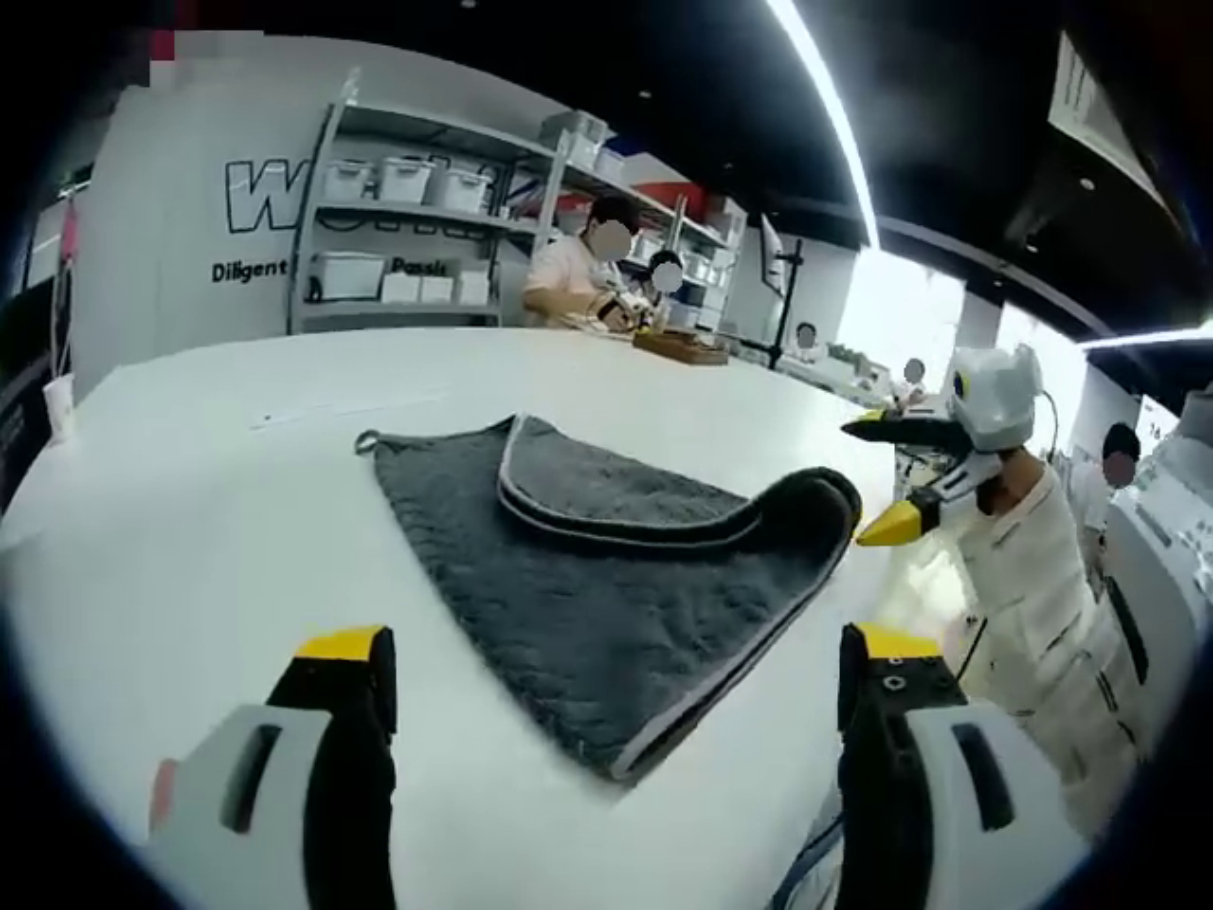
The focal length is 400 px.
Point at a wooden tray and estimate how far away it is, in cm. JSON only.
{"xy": [675, 345], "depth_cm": 136.8}
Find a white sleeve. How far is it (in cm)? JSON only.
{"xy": [550, 266], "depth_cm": 158.7}
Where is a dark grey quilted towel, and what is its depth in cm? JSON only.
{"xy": [616, 586], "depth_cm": 25.9}
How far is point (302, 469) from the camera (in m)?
0.292
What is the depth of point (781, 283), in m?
2.079
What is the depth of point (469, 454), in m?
0.377
